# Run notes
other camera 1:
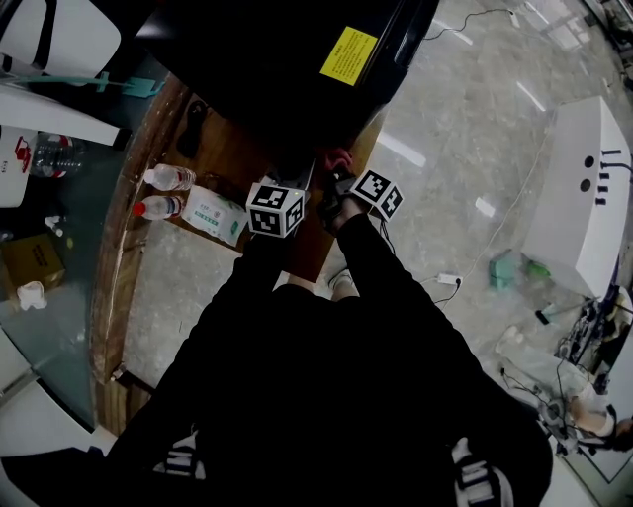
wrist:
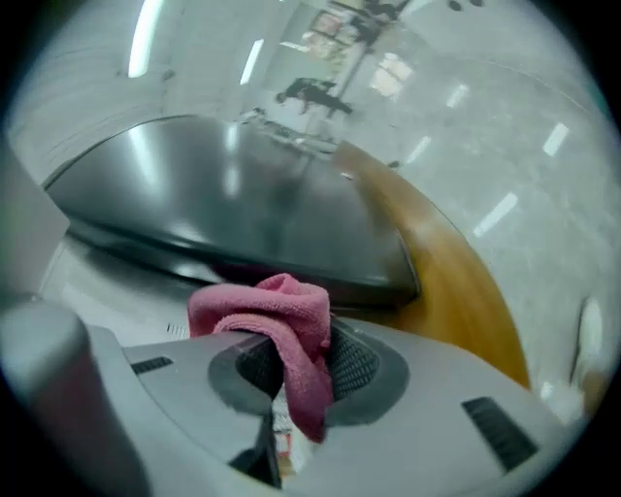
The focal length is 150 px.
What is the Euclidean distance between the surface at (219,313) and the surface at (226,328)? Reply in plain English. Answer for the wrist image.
I'd say 14 mm.
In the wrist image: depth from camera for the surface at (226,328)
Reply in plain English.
Looks like 76 mm.
